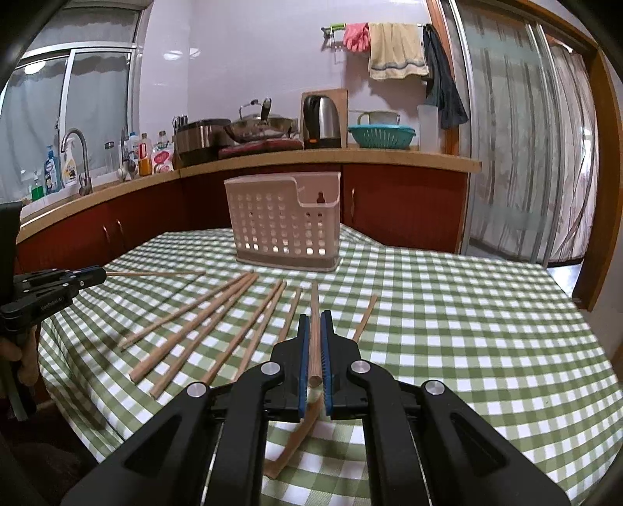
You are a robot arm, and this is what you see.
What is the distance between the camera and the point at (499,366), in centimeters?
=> roughly 16.8 centimeters
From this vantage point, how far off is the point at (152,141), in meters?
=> roughly 1.005 meters
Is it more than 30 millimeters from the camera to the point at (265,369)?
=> yes
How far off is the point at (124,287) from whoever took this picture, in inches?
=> roughly 13.5 inches
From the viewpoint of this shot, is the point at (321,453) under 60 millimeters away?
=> no
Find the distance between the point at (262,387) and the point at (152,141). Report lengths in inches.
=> roughly 59.0 inches
